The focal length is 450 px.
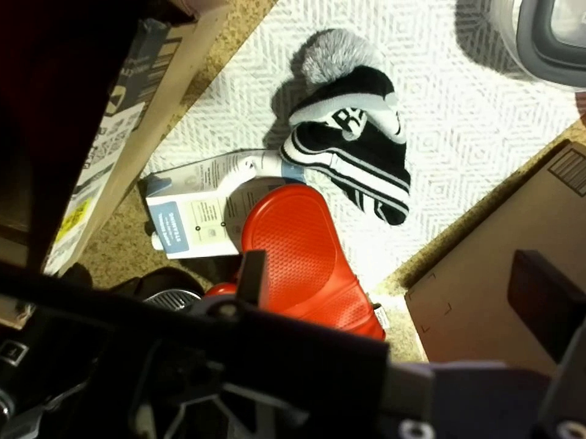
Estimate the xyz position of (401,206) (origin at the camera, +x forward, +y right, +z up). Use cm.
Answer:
(53.7, 13.1, 1.6)

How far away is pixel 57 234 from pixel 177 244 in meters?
0.259

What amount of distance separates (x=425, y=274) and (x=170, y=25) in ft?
1.660

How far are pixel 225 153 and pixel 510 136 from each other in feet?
1.165

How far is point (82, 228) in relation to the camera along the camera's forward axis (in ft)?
1.170

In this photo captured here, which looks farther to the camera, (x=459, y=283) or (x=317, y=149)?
(x=459, y=283)

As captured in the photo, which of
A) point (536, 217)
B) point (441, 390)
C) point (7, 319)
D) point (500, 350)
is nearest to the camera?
point (441, 390)

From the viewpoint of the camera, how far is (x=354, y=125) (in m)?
0.450

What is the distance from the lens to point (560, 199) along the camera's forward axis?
1.682ft

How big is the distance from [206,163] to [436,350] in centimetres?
36.6

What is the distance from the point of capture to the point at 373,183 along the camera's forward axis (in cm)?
52.6

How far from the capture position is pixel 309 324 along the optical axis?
0.335ft

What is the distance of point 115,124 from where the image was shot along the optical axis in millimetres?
281

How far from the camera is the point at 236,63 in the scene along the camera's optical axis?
508 mm

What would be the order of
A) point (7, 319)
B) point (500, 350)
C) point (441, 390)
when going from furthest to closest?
1. point (500, 350)
2. point (7, 319)
3. point (441, 390)

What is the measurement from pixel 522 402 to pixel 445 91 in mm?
494

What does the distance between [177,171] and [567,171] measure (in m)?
0.475

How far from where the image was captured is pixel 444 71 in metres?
0.511

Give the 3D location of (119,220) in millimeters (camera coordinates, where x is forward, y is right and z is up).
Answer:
(610, -233, -1)

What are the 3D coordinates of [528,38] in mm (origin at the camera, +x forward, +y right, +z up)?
(414, 221, 171)

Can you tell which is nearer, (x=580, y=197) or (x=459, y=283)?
(x=580, y=197)

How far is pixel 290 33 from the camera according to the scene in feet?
1.619

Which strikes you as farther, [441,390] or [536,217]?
[536,217]
